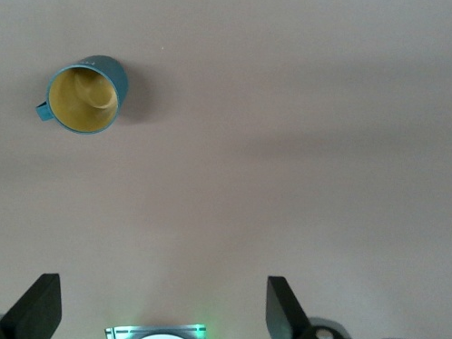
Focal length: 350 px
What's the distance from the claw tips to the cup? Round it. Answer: 0.38 meters
